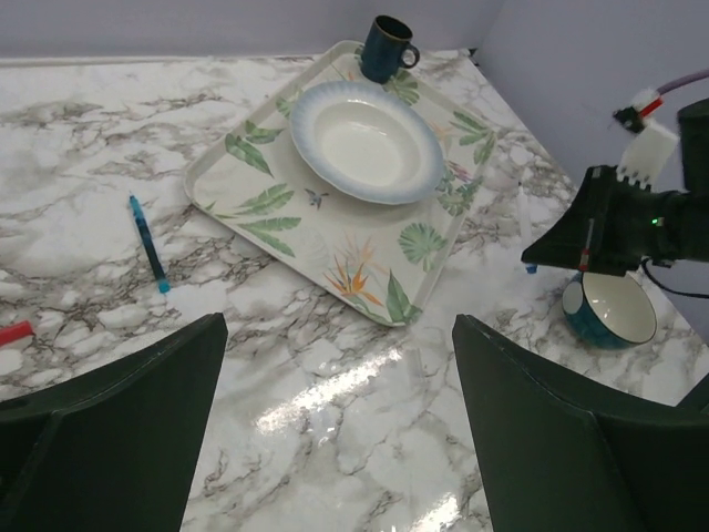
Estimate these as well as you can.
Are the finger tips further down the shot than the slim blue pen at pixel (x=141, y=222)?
Yes.

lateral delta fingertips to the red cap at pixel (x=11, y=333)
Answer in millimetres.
From here, 277 millimetres to the left.

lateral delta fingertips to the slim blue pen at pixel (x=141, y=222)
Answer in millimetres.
From here, 214 millimetres to the left.

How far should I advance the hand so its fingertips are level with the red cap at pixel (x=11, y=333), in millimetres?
About 106 millimetres along the axis.

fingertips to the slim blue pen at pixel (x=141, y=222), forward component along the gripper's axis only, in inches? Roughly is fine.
Estimated 9 inches.

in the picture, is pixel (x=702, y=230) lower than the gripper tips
No.

